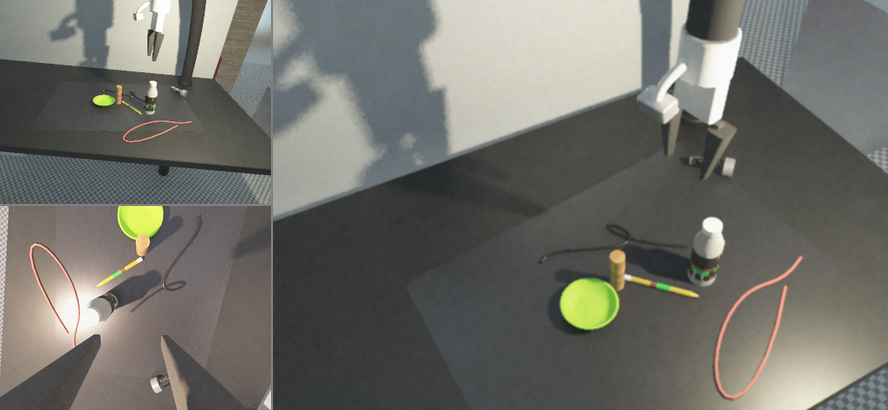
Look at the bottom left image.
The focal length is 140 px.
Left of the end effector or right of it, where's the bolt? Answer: I'd say right.
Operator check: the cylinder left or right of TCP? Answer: Right, I think.
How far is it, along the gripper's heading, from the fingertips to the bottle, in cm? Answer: The bottle: 9.8cm.
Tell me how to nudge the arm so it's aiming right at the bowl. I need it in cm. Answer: Move 0.9cm to the right and 18.8cm up to align with the bowl.
